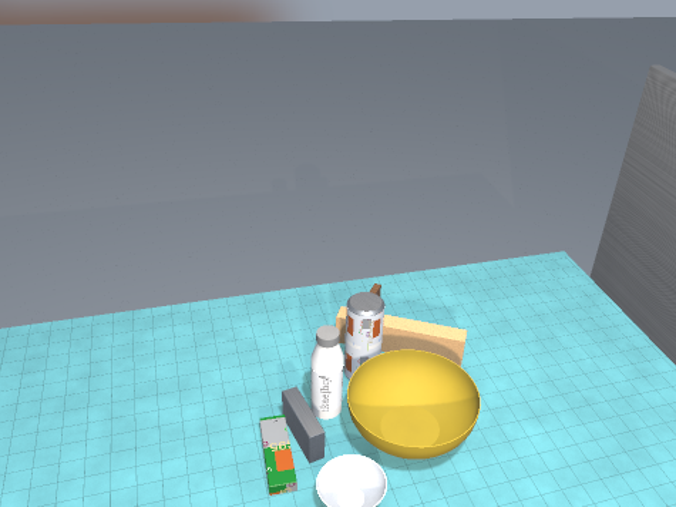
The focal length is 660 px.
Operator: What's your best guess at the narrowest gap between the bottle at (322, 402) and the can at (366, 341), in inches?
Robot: around 1.5 in
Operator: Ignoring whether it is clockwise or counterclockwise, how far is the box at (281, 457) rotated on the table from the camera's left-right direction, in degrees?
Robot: around 79 degrees
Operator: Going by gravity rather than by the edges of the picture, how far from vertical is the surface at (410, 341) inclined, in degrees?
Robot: around 0 degrees
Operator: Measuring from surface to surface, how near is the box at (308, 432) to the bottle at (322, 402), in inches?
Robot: around 0.7 in
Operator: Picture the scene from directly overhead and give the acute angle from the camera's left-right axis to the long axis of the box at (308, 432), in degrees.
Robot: around 64 degrees
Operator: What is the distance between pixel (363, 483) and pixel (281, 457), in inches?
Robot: around 4.3 in
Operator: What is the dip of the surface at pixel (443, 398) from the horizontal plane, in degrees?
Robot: around 40 degrees
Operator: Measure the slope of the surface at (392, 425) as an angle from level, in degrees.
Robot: around 0 degrees
